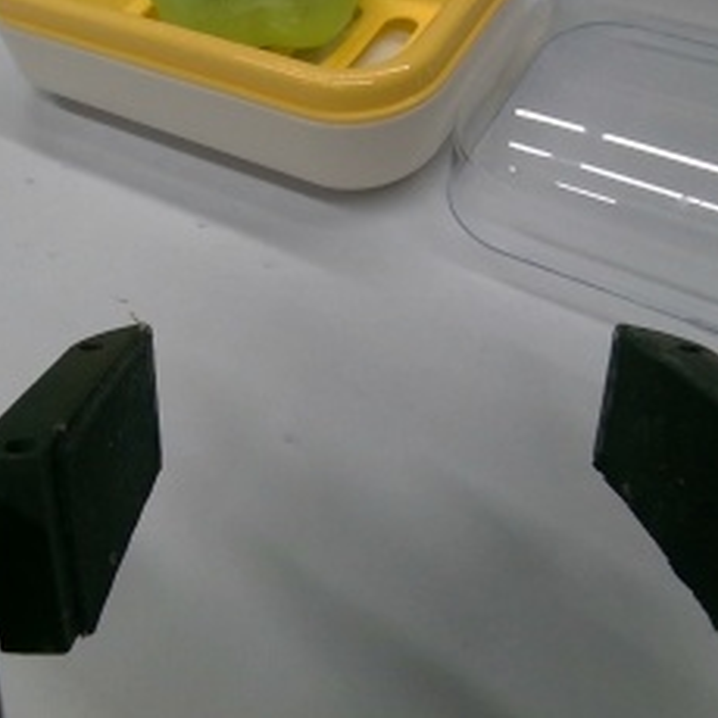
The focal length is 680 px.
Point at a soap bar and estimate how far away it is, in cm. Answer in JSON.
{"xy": [282, 7], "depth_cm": 16.6}
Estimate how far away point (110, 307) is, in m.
0.16
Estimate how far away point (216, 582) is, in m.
0.12
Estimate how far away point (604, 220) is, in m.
0.16
